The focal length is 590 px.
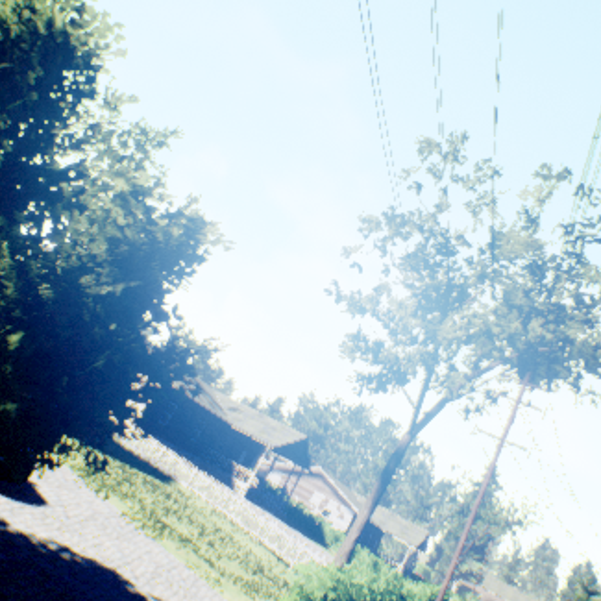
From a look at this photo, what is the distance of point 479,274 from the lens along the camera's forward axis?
27614 millimetres

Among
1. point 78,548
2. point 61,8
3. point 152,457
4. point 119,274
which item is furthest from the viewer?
point 152,457

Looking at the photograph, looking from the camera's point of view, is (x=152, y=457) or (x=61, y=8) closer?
(x=61, y=8)

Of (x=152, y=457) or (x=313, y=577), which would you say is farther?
(x=152, y=457)

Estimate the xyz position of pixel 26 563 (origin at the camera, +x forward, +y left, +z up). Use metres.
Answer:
(11.57, 4.89, -4.72)

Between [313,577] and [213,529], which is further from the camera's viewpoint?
[213,529]

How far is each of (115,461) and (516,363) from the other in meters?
20.2

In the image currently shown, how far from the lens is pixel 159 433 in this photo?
43599 millimetres

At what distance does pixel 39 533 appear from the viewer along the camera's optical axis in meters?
13.4

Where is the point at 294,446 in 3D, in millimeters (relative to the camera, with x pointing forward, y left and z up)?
(52851, 216, -12624)

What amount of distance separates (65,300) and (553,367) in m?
20.9

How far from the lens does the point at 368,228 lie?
27.2 metres

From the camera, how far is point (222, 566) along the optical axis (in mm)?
22398

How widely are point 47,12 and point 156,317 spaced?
5548 millimetres

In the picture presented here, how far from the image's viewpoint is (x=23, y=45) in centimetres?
1019

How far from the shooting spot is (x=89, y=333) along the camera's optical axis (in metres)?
7.86

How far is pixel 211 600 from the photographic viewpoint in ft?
54.1

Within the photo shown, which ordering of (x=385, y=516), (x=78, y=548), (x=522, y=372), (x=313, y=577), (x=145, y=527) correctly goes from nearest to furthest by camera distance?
(x=78, y=548) → (x=313, y=577) → (x=145, y=527) → (x=522, y=372) → (x=385, y=516)

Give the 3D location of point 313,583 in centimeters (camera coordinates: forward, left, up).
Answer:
(1666, -45, -766)

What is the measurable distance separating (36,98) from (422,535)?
6918 centimetres

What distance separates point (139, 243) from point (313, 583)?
39.8 feet

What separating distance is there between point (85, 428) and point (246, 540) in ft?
78.9

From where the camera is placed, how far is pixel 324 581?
1655 centimetres
